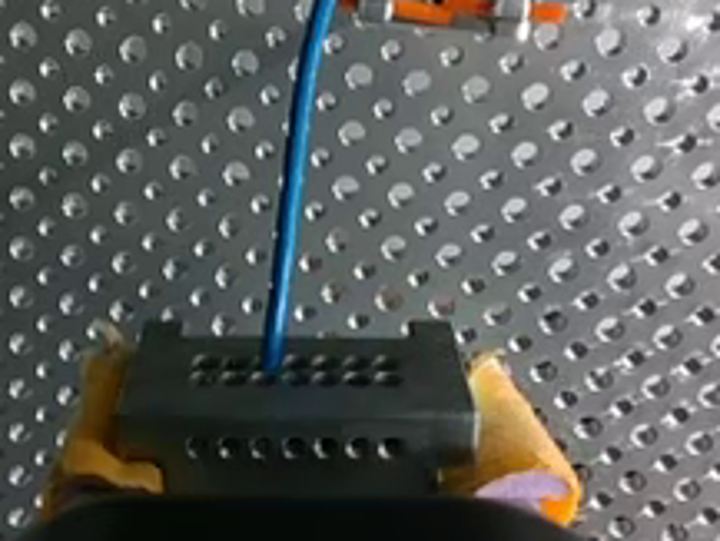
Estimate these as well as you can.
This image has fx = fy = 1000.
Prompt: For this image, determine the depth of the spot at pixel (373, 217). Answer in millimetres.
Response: 364 millimetres

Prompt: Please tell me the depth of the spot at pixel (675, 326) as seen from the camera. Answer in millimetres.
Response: 369 millimetres

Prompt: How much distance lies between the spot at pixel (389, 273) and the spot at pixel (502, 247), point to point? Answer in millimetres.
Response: 41 millimetres

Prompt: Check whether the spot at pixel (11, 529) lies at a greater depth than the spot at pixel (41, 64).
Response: yes

